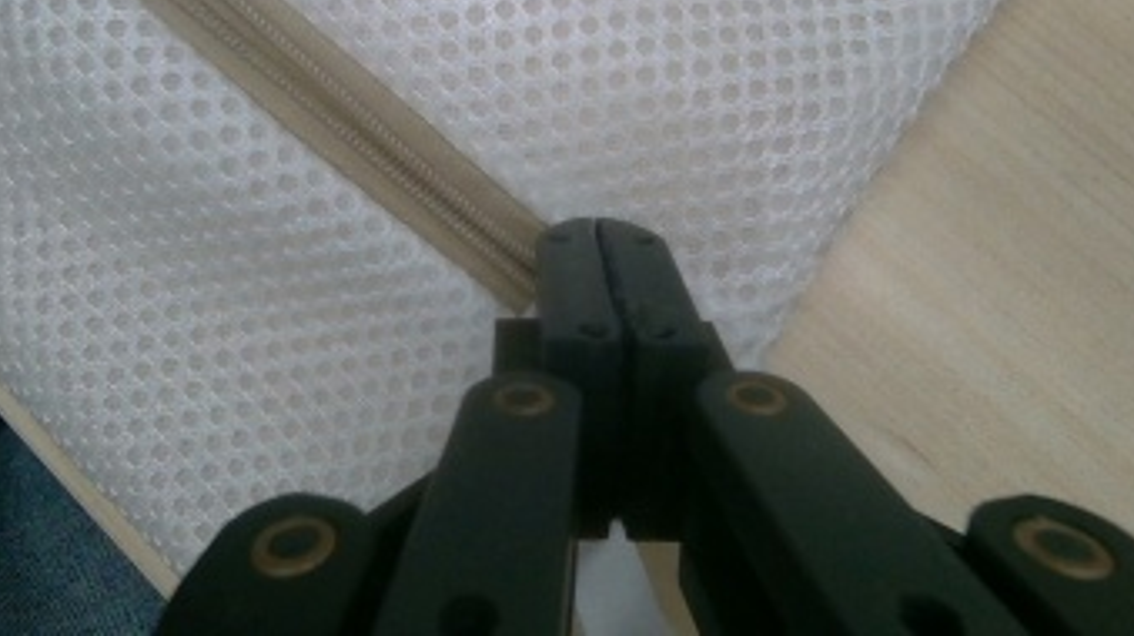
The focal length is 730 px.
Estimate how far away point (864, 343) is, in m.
0.11
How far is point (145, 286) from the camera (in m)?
0.10
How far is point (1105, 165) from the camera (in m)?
0.11
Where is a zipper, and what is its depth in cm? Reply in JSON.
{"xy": [306, 68], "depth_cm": 10.1}
